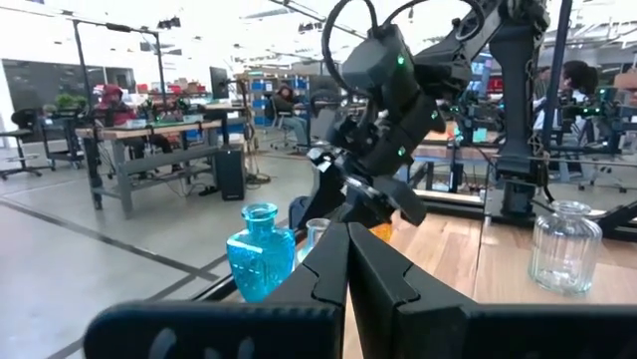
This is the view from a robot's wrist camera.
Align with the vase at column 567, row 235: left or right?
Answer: The answer is right.
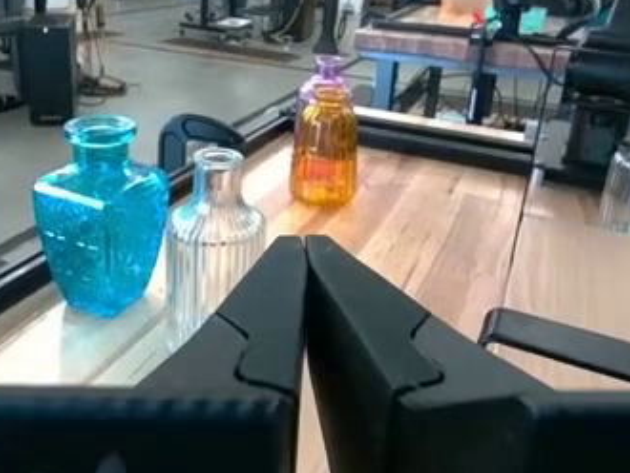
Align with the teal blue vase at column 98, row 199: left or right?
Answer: The answer is left.
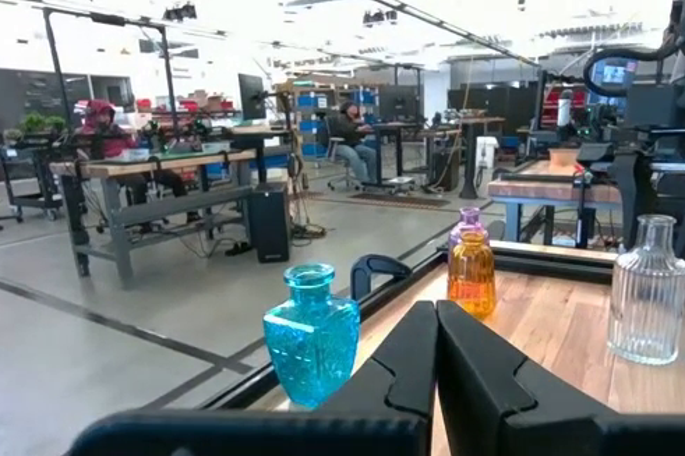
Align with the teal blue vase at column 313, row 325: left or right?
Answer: The answer is left.
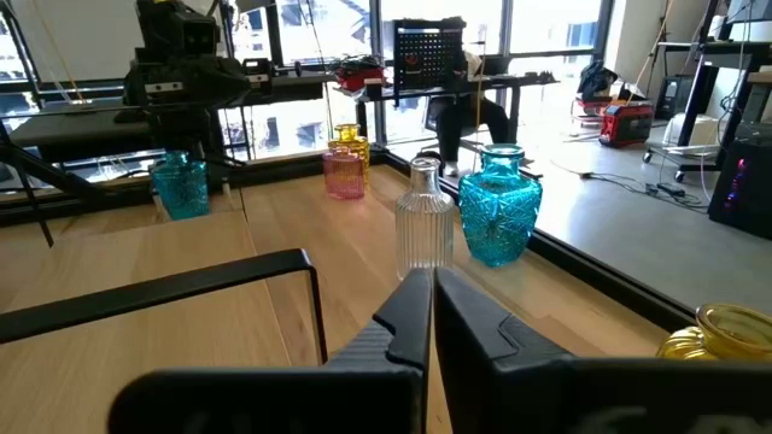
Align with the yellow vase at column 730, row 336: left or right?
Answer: The answer is right.
